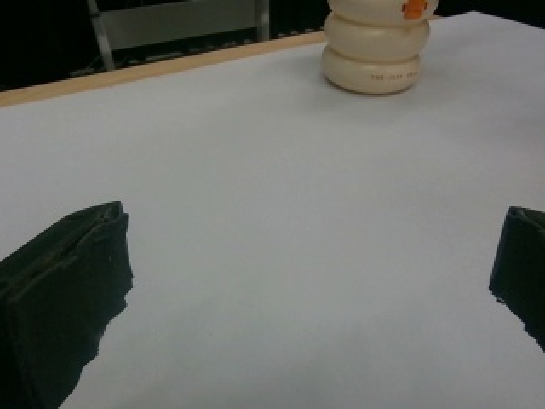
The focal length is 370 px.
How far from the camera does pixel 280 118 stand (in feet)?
1.096

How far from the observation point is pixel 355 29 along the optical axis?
1.104 feet

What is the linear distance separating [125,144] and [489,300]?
0.277 meters

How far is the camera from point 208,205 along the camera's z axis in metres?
0.244

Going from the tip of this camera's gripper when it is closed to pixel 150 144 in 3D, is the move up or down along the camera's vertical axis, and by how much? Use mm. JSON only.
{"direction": "up", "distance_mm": 57}

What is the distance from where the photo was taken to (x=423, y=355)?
16.8 cm

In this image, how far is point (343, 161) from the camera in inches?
11.15

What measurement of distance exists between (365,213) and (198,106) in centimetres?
19.8

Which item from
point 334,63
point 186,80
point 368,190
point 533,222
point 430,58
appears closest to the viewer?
point 533,222

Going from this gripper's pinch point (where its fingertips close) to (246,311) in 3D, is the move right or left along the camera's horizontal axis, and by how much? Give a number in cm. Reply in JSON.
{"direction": "left", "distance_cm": 2.4}

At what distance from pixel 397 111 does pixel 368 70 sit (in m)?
0.048

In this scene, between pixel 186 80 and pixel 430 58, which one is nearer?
pixel 186 80

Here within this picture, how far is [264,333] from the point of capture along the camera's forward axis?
0.176m

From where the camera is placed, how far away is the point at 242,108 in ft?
1.145

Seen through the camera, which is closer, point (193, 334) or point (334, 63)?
point (193, 334)

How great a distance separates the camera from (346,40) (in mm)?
345

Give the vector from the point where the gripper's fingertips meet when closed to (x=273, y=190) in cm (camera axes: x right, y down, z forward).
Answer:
(-1.0, -1.8, 14.3)

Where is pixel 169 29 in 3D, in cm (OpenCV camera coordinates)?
(-45.6, -77.3, 163.4)

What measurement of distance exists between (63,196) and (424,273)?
23.4cm

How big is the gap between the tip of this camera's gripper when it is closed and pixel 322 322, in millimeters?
84

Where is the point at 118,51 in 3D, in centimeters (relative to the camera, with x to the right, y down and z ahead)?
(-66.7, -66.0, 159.8)

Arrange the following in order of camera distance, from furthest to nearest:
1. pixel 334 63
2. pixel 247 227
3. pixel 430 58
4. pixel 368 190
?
pixel 430 58 → pixel 334 63 → pixel 368 190 → pixel 247 227

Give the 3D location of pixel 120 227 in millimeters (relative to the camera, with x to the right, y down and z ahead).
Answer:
(-34, 5, 82)

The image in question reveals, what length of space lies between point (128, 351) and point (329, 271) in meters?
0.107

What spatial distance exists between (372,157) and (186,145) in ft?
0.485

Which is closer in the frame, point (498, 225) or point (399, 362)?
point (399, 362)

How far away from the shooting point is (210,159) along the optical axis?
0.936ft
